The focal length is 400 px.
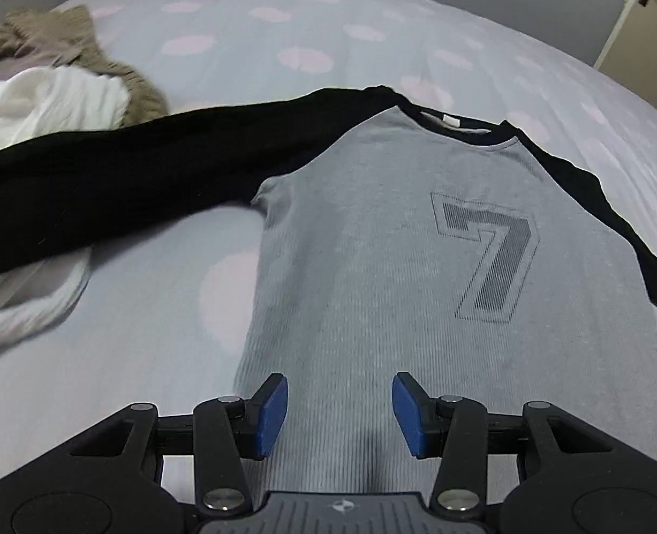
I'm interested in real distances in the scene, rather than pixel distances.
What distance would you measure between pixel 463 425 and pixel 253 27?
21.37 inches

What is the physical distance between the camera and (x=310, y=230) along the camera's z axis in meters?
0.263

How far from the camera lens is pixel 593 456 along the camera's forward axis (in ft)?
0.201

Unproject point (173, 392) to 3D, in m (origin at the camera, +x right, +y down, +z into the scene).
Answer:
(-0.078, 0.061, 0.183)

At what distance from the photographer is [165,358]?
0.634 ft

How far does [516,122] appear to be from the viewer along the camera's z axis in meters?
0.442

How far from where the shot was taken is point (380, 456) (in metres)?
0.182

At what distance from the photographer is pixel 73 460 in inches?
2.42

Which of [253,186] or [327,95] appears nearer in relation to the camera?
[253,186]

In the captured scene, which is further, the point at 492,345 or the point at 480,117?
the point at 480,117

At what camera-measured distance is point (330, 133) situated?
323 mm

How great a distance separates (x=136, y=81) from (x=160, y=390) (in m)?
0.296

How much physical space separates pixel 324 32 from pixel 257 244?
396mm

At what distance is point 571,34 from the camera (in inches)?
49.37

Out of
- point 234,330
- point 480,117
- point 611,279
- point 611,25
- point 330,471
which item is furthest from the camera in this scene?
point 611,25

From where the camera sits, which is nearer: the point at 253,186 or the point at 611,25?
the point at 253,186

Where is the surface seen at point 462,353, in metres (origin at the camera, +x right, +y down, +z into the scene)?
(0.079, 0.051, 0.226)

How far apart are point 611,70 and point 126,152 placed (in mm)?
1865

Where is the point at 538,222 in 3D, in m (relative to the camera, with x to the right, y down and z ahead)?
(0.187, -0.042, 0.324)

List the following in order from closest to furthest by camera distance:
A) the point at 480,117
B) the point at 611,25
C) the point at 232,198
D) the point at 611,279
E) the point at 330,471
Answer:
the point at 330,471, the point at 232,198, the point at 611,279, the point at 480,117, the point at 611,25

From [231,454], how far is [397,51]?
553 millimetres

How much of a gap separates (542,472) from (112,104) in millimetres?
310

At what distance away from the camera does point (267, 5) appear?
545 millimetres
